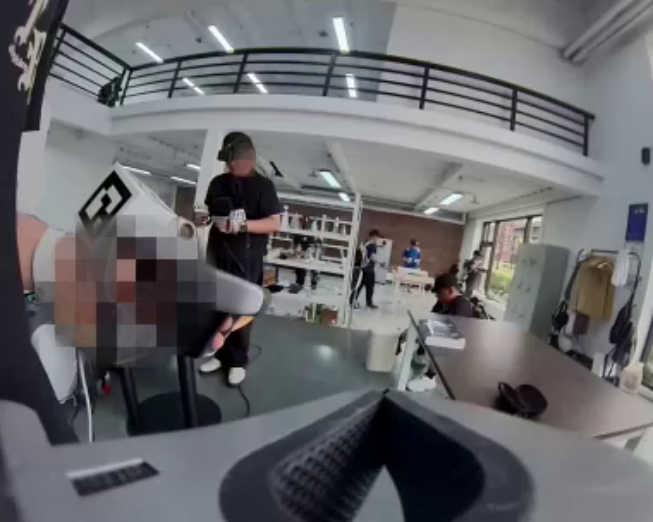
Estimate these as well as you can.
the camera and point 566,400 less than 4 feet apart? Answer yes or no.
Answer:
yes
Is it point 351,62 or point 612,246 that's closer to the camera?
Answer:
point 612,246
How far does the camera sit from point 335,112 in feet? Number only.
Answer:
9.7
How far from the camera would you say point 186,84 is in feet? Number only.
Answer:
12.5
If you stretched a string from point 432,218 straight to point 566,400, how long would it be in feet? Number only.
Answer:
19.5
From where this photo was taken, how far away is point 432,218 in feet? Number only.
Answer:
19.7
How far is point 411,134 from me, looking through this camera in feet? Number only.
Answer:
9.4
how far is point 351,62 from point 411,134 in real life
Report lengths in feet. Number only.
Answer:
4.9
